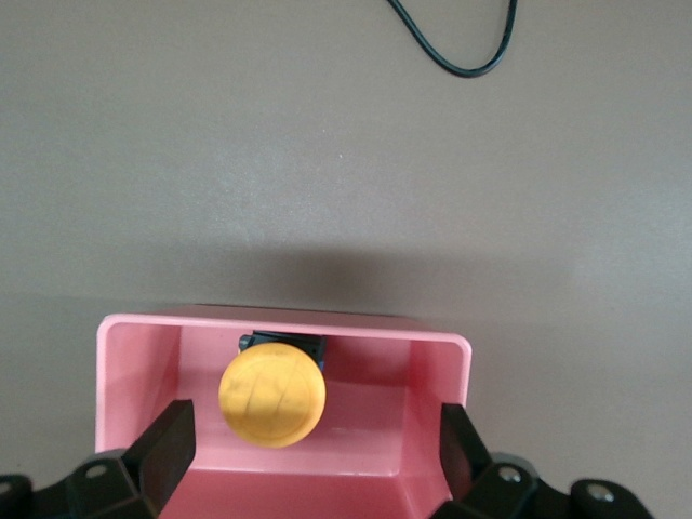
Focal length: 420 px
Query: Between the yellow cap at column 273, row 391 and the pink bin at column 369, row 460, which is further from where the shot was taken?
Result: the pink bin
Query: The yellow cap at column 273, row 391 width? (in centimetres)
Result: 3.8 centimetres
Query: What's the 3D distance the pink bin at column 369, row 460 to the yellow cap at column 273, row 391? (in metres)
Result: 0.118 metres
